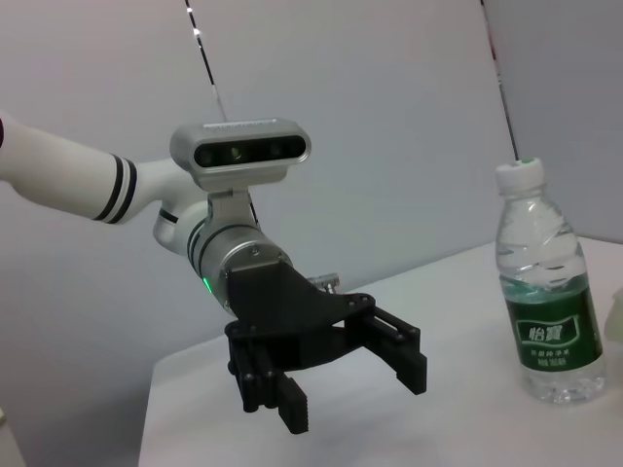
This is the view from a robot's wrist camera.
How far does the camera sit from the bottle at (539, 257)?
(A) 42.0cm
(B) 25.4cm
A

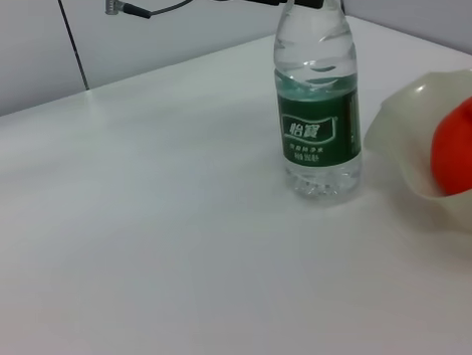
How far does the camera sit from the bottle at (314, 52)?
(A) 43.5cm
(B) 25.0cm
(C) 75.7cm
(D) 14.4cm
A

